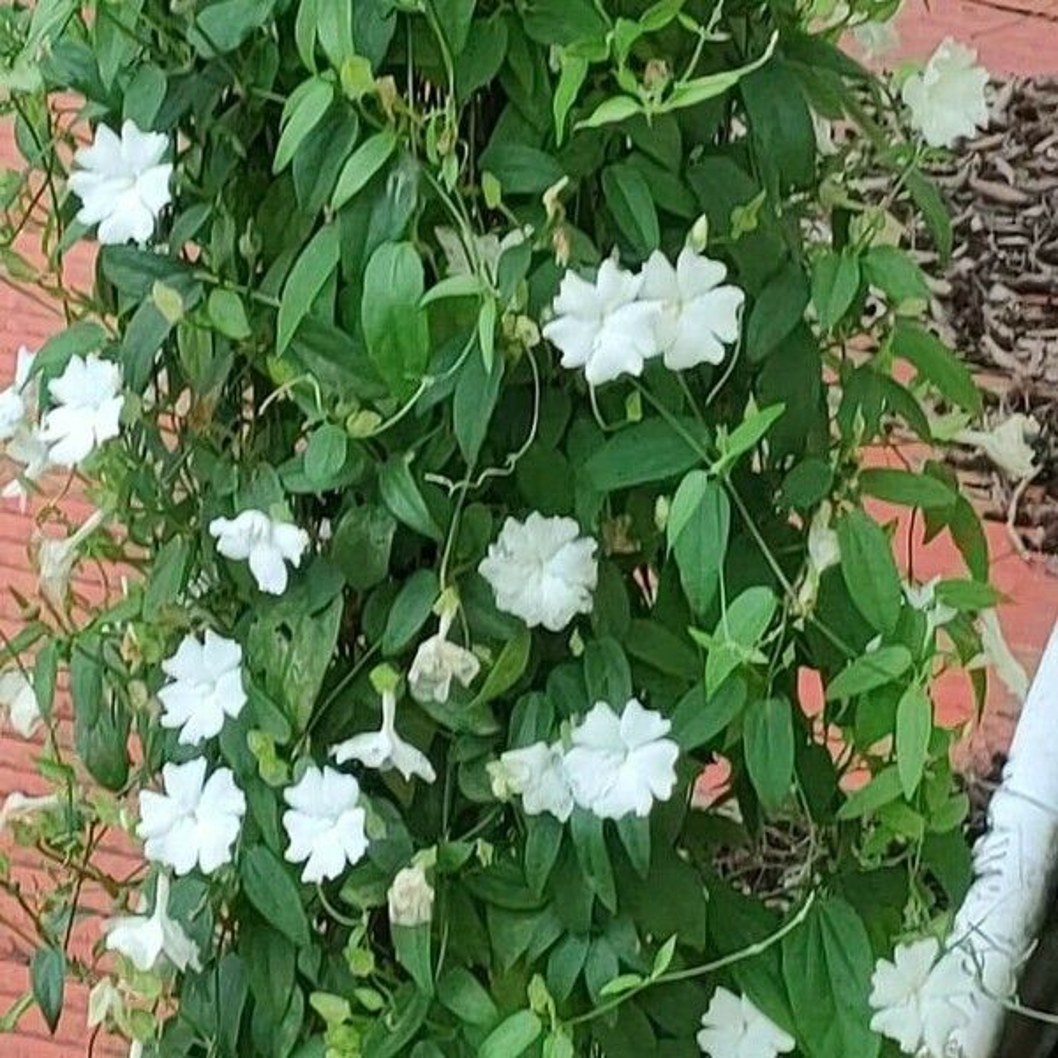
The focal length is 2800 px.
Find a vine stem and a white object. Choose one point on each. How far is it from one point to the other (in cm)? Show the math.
Vine stem: pixel (702, 967), depth ≈ 114.1 cm
White object: pixel (603, 325), depth ≈ 103.2 cm
Difference across the image ≈ 25.7 cm
Depth difference = 114.1 - 103.2 = 10.9 cm
Total distance = √(difference across the image² + depth difference²) = √(25.7² + 10.9²) = 27.9 cm
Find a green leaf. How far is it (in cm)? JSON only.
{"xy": [395, 316], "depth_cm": 104.4}
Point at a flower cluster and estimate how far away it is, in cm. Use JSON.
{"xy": [646, 316], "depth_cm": 102.9}
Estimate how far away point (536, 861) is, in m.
1.112
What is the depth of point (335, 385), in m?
1.079
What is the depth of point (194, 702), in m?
1.113
